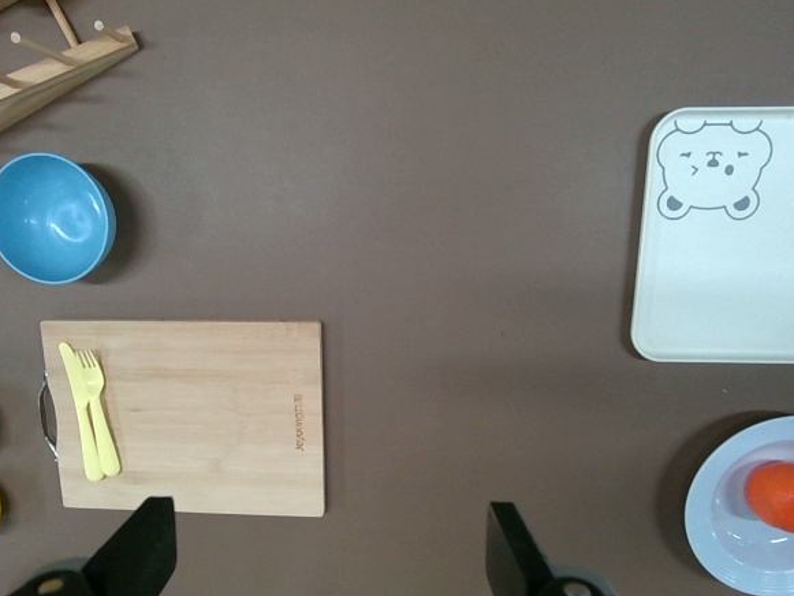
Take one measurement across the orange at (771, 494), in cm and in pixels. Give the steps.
True span ≈ 6.7 cm
Edge pixels: (771, 462), (771, 525)
Apparent span = 525 - 462 = 63 px
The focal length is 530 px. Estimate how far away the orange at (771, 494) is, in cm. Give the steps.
Depth = focal length · true span / apparent span = 530 · 6.7 / 63 = 56.4 cm
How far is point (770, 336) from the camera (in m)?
0.580
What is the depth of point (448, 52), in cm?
54.9
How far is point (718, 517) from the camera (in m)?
0.608
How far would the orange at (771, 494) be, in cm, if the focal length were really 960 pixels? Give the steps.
Depth = focal length · true span / apparent span = 960 · 6.7 / 63 = 102.1 cm
